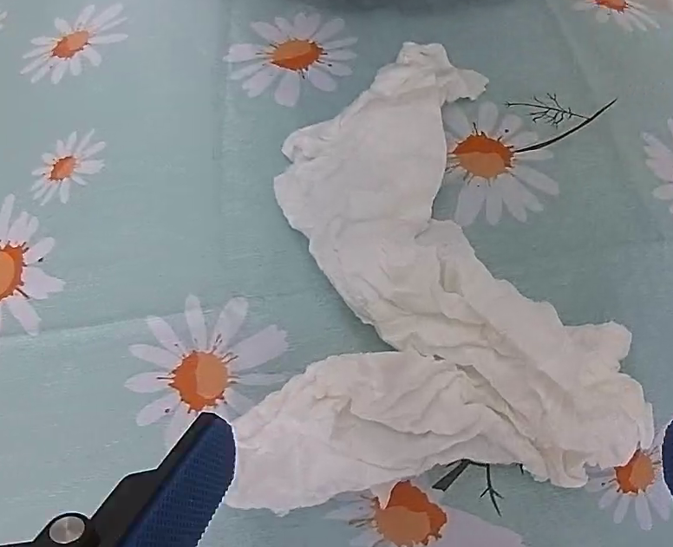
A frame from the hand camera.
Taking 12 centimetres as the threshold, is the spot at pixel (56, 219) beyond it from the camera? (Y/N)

Y

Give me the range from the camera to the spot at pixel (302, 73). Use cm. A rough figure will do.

~22 centimetres

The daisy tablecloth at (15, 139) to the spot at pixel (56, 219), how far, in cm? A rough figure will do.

~6 centimetres

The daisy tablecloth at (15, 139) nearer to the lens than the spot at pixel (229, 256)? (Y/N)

N

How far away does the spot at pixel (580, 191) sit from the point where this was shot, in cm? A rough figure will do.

~19 centimetres

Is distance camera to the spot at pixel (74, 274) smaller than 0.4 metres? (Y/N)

Y

